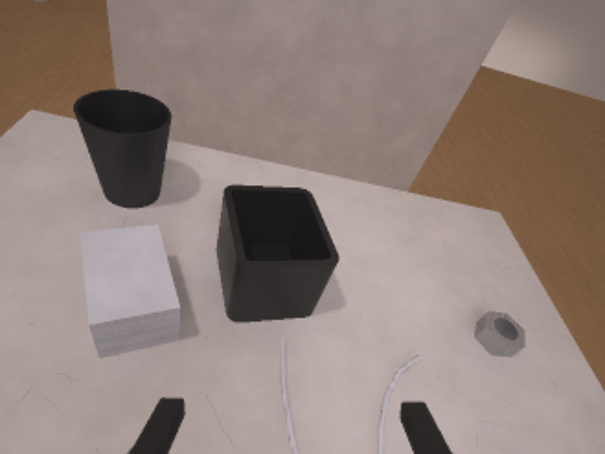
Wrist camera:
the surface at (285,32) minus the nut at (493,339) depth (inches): 13.3
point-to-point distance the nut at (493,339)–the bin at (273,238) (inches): 9.3
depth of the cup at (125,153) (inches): 12.5
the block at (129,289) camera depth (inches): 9.7
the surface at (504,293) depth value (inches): 16.7
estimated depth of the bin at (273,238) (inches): 14.6
